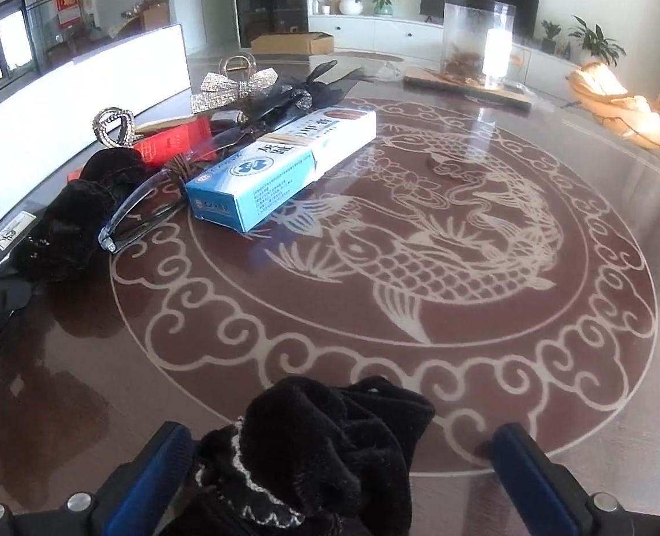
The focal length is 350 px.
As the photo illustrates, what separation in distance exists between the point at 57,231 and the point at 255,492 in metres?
0.156

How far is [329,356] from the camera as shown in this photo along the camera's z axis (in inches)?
5.25

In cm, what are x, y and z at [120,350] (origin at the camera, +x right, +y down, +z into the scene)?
(-9.5, 3.4, 13.7)

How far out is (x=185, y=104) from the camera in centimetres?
37.6

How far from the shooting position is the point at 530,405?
0.373 feet

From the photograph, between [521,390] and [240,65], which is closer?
[521,390]

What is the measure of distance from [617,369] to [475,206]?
12.5cm

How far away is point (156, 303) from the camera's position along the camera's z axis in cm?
15.6

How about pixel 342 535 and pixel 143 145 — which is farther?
pixel 143 145

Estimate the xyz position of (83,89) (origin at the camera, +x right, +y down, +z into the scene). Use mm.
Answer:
(-272, -213, 289)

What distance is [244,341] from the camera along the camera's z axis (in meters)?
0.139

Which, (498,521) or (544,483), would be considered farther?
(498,521)

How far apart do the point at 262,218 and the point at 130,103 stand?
0.333 metres

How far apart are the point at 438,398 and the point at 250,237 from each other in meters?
0.123

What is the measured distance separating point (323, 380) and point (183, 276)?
3.54 inches

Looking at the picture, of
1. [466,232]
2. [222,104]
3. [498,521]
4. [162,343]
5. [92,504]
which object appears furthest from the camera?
[222,104]

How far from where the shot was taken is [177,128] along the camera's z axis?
9.50 inches

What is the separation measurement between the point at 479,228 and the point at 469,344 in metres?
0.080

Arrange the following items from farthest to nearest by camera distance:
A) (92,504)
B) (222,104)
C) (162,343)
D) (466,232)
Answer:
(222,104)
(466,232)
(162,343)
(92,504)

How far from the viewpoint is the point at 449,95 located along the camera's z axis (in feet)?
1.211

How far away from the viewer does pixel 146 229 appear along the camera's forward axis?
19.4cm

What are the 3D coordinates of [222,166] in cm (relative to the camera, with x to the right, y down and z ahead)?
(-6.1, -5.9, 19.0)

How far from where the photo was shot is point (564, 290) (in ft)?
0.510
